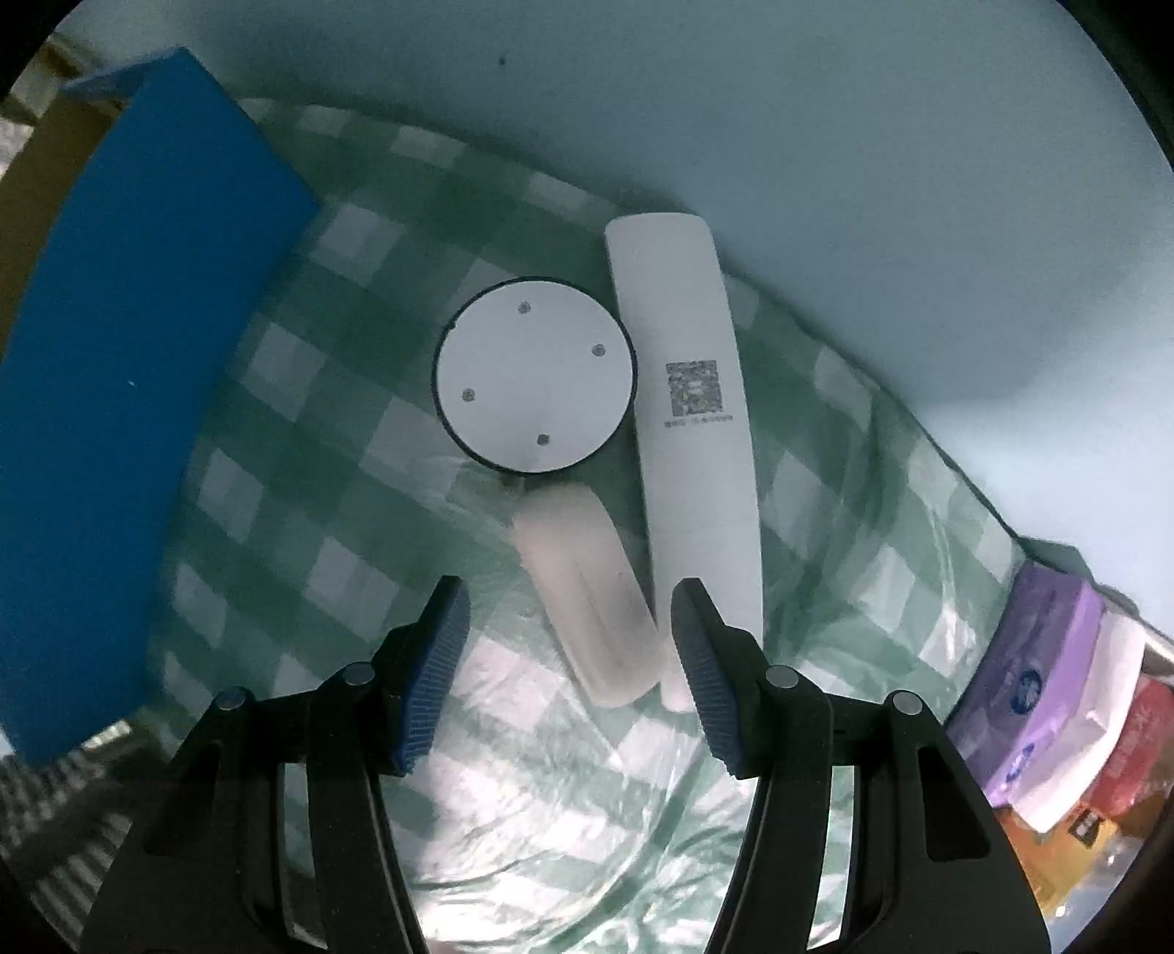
Would a ruler show the round disc at (536, 365) as wider than 10 cm? Yes or no? No.
Depth of the round disc at (536, 365) from the viewer? Measure in centimetres. 12.8 cm.
